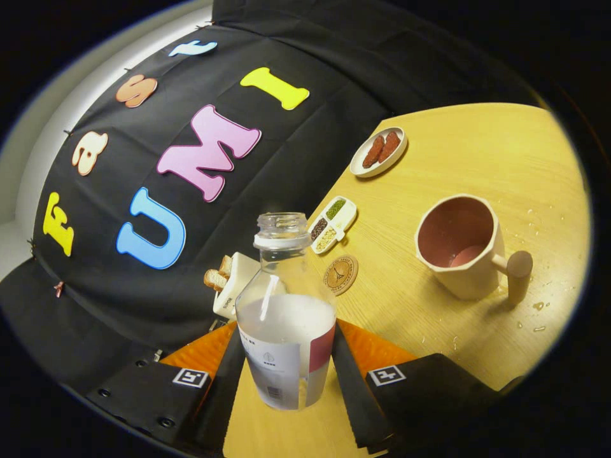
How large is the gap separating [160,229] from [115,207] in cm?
24.7

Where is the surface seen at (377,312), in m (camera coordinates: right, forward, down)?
(0.115, 0.287, 0.146)

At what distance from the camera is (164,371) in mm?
57

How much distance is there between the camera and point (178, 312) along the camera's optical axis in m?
0.711

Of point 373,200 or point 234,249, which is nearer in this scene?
point 373,200

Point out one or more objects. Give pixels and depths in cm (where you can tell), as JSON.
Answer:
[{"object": "cup", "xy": [460, 245]}, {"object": "bottle", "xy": [286, 318], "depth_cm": 10.1}]

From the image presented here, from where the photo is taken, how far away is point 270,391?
10.4 centimetres

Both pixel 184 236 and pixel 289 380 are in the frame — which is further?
pixel 184 236

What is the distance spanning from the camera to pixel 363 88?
80.1 cm

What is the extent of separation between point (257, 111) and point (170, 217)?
57.1 cm

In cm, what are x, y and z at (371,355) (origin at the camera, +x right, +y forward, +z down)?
(3.8, 9.1, 7.9)

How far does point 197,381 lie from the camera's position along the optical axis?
0.186 feet

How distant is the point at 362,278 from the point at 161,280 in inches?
29.98

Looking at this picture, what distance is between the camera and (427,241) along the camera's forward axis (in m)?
0.177

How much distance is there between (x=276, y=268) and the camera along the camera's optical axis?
0.377 ft

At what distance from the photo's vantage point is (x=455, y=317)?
7.23 inches

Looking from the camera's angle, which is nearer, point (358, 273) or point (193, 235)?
point (358, 273)

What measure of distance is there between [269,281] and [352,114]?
0.973 metres
